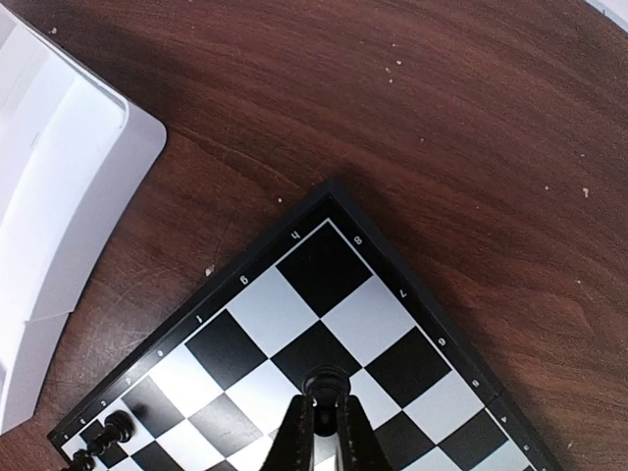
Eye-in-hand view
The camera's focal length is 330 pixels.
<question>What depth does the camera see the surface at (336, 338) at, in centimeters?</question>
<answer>14.8 cm</answer>
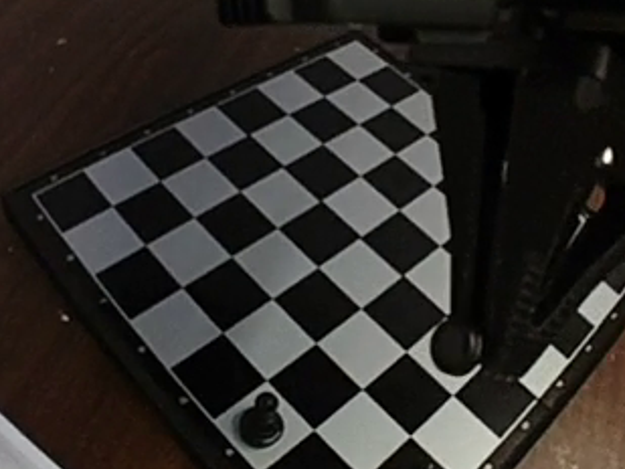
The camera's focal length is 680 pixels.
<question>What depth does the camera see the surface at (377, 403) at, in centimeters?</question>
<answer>31.0 cm</answer>
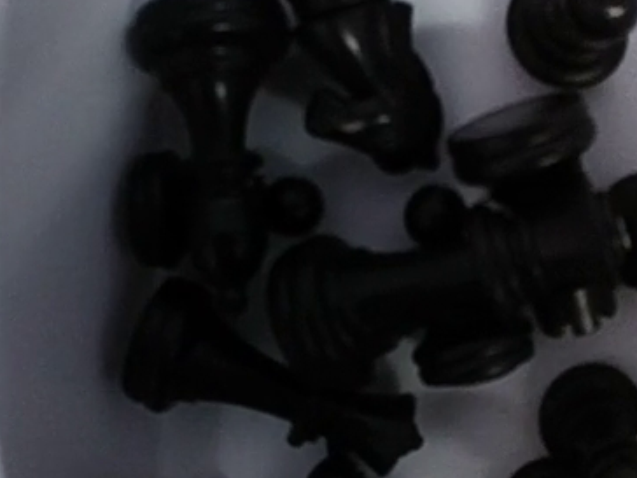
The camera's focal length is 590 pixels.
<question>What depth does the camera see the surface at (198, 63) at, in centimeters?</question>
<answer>6.4 cm</answer>
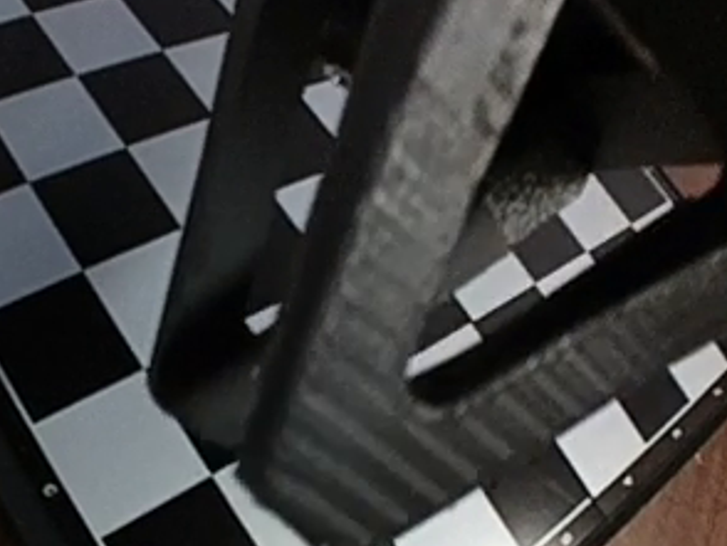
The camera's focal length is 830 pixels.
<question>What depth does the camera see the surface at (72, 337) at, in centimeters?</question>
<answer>19.6 cm</answer>
